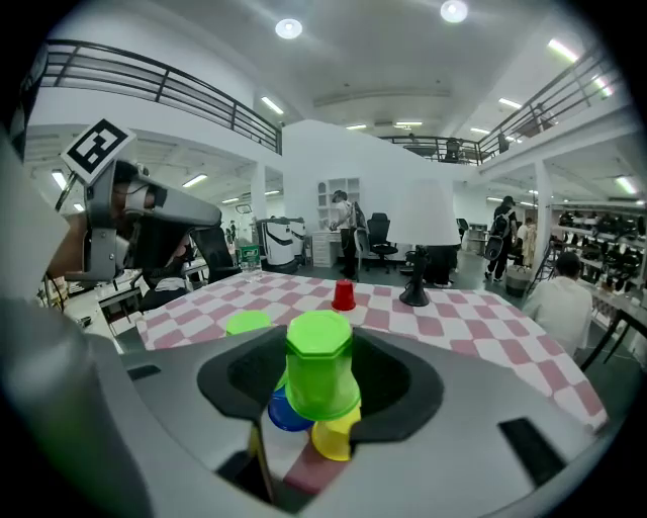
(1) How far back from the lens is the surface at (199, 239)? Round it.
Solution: 125 cm
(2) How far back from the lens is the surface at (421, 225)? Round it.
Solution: 33 cm
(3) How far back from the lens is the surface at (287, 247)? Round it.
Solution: 281 cm
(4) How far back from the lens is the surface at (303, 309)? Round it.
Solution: 44 cm
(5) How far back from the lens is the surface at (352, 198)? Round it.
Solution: 311 cm
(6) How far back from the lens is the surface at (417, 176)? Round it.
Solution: 269 cm
